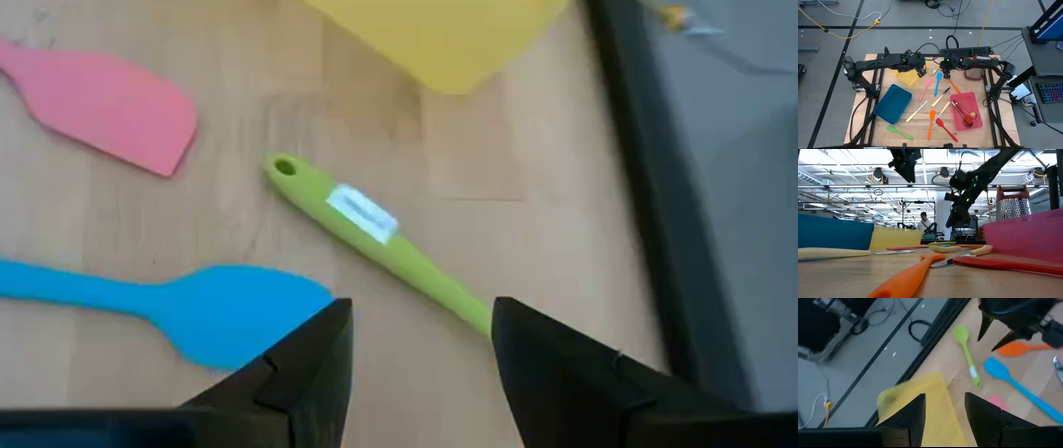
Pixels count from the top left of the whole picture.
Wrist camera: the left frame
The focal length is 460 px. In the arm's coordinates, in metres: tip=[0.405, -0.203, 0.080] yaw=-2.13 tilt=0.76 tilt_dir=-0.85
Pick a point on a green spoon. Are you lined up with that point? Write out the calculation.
Green spoon: pixel (375, 228)
Going straight down, the gripper lands at: (354, 350)
Error right in the image ~ 0.004 m
Error up in the image ~ 0.045 m
Image right, in the arm's axes = (cos(yaw), sin(yaw)) = (cos(-2.13), sin(-2.13)) = (-0.531, -0.848)
Image up, in the arm's axes = (-sin(yaw), cos(yaw)) = (0.848, -0.531)
Move = error right * image right + error up * image up = 0.004 * (-0.531, -0.848) + 0.045 * (0.848, -0.531) = (0.036, -0.027) m
New position = tip + move = (0.405, -0.203) + (0.036, -0.027) = (0.441, -0.230) m
Distance to move = sqrt(0.036**2 + (-0.027)**2) = 0.045 m
Lined up (within 0.02 m)? 0.045 >= 0.02, so no
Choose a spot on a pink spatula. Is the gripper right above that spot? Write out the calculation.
Pink spatula: pixel (79, 96)
Going straight down, the gripper lands at: (354, 350)
Error right in the image ~ -0.114 m
Error up in the image ~ 0.092 m
Image right, in the arm's axes = (cos(yaw), sin(yaw)) = (cos(-2.13), sin(-2.13)) = (-0.531, -0.848)
Image up, in the arm's axes = (-sin(yaw), cos(yaw)) = (0.848, -0.531)
Move = error right * image right + error up * image up = -0.114 * (-0.531, -0.848) + 0.092 * (0.848, -0.531) = (0.139, 0.048) m
New position = tip + move = (0.405, -0.203) + (0.139, 0.048) = (0.544, -0.155) m
Distance to move = sqrt(0.139**2 + 0.048**2) = 0.147 m
Lined up (within 0.02 m)? 0.147 >= 0.02, so no
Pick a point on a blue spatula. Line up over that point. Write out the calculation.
Blue spatula: pixel (135, 299)
Going straight down, the gripper lands at: (354, 350)
Error right in the image ~ -0.080 m
Error up in the image ~ 0.013 m
Image right, in the arm's axes = (cos(yaw), sin(yaw)) = (cos(-2.13), sin(-2.13)) = (-0.531, -0.848)
Image up, in the arm's axes = (-sin(yaw), cos(yaw)) = (0.848, -0.531)
Move = error right * image right + error up * image up = -0.080 * (-0.531, -0.848) + 0.013 * (0.848, -0.531) = (0.054, 0.061) m
New position = tip + move = (0.405, -0.203) + (0.054, 0.061) = (0.459, -0.142) m
Distance to move = sqrt(0.054**2 + 0.061**2) = 0.081 m
Already lined up (within 0.02 m)? 0.081 >= 0.02, so no
